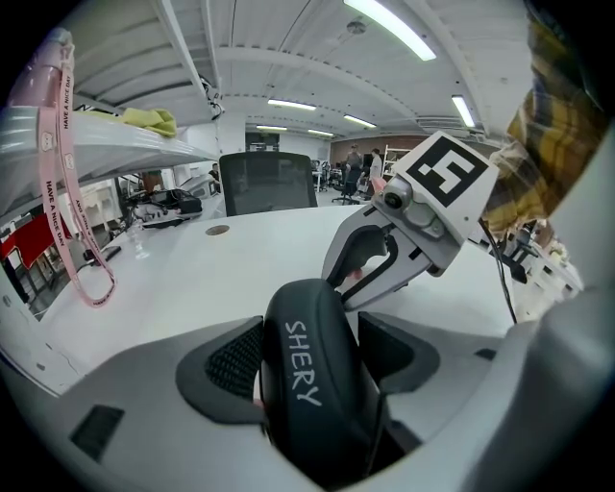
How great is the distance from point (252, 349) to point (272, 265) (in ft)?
0.504

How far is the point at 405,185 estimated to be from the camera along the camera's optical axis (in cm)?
11.3

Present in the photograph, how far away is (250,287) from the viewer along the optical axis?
182mm

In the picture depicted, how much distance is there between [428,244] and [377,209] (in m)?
0.067

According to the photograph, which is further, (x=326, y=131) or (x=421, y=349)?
(x=326, y=131)

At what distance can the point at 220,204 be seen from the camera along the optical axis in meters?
1.219

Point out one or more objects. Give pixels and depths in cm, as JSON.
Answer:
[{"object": "case", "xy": [309, 380], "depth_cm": 6.1}]

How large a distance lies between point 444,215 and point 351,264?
0.108 metres

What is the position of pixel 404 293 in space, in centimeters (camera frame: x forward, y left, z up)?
(18.4, -13.7, -7.0)

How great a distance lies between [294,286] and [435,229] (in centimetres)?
13.2

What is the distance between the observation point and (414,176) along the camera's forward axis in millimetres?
107

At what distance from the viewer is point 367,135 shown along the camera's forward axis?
4375mm

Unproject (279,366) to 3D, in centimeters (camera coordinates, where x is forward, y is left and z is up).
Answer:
(7.2, 1.8, -7.4)

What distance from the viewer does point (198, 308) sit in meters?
0.142

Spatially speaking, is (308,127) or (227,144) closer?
(227,144)

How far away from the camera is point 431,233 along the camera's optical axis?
10.5 cm

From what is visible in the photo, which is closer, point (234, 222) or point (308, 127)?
point (234, 222)

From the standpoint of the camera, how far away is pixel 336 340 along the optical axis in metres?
0.082
